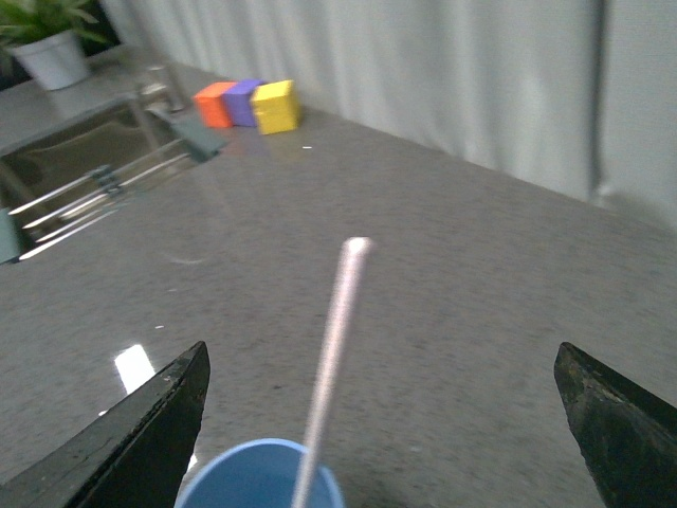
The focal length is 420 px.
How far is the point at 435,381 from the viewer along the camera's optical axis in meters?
0.317

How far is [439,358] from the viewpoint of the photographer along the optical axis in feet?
1.086

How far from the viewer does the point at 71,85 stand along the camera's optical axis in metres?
1.301

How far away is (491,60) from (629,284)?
10.01 inches

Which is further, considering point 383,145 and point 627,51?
point 383,145

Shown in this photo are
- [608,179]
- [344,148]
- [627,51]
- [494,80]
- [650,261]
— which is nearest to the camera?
[627,51]

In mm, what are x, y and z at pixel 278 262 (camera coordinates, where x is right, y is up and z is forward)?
(-66, -4, 460)

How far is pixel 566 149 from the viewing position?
416 mm

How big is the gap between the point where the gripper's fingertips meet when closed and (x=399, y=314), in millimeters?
277

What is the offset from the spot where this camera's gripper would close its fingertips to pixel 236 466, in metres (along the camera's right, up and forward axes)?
(-0.058, -0.079, 0.104)

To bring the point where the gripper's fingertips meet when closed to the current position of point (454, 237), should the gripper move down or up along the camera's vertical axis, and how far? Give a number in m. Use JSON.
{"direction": "up", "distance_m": 0.044}

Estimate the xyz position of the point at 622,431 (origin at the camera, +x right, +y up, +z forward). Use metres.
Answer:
(0.054, -0.033, 0.079)

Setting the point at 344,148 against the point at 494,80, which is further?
the point at 344,148

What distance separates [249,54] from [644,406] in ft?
3.010

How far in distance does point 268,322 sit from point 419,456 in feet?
0.607

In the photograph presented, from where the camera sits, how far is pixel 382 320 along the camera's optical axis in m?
0.372

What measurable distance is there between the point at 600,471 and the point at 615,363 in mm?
254

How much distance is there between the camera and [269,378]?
352mm

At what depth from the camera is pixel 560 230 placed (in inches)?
15.76

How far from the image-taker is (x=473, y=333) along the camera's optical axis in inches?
13.39

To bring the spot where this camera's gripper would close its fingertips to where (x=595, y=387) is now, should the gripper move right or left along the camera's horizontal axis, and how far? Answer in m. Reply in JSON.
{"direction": "right", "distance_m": 0.044}

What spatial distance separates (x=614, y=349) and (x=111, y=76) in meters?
1.450

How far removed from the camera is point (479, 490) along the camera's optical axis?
0.256 meters

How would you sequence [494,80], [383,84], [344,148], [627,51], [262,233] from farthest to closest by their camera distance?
[344,148]
[383,84]
[262,233]
[494,80]
[627,51]

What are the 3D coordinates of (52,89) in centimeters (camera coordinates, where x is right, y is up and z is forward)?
(-89.9, 53.2, 130.7)

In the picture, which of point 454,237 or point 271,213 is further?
point 271,213

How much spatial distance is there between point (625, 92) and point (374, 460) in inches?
13.71
